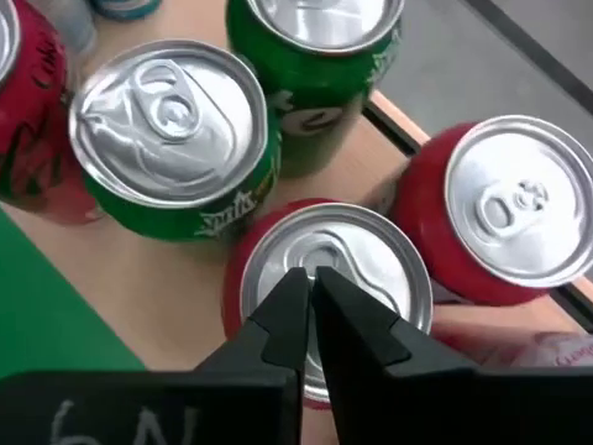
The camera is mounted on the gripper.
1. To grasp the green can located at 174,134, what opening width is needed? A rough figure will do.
6 cm
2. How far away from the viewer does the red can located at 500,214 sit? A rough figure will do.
12 cm
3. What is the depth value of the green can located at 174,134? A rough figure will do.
11 cm
